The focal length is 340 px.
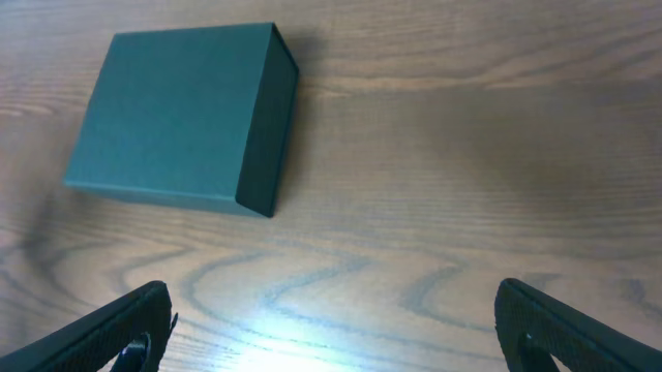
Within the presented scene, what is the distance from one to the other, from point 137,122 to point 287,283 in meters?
0.219

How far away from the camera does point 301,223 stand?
13.71 inches

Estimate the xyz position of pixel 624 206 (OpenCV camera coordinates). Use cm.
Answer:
(25.0, 1.9, 28.0)

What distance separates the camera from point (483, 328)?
0.927ft

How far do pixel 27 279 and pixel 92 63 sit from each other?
12.29 inches

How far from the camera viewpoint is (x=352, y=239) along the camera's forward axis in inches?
13.02

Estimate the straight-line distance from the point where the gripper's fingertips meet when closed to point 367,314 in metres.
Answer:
0.233

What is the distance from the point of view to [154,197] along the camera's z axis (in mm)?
336

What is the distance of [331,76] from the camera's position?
38.8 centimetres

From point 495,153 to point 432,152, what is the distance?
0.190 ft

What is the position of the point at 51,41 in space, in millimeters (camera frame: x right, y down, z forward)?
(-447, -230, 537)

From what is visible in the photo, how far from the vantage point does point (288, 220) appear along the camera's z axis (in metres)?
0.352

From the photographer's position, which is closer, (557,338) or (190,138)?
(557,338)

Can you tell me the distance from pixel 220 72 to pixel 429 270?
27.1cm

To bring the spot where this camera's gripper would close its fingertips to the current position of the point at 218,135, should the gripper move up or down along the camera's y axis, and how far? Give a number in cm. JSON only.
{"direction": "up", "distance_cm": 7.9}

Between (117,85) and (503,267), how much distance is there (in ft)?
1.383

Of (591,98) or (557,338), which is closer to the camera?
(557,338)

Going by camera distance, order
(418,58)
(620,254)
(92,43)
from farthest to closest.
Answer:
(92,43), (418,58), (620,254)

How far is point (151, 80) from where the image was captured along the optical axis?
13.50 inches

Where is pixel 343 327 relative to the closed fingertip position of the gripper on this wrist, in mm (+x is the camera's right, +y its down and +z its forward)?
(15, 98, 216)

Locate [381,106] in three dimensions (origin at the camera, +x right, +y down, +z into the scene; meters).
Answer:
(0.058, -0.083, 0.362)

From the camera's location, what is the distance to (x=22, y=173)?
47.1 centimetres

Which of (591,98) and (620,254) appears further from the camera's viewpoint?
(591,98)

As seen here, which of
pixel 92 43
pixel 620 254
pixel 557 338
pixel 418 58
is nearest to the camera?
pixel 557 338

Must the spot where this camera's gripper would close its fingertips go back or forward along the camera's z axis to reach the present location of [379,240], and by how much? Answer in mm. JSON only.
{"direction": "forward", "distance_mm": 229}

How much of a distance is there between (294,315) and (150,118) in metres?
0.239

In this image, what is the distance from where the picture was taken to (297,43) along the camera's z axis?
41.4 centimetres
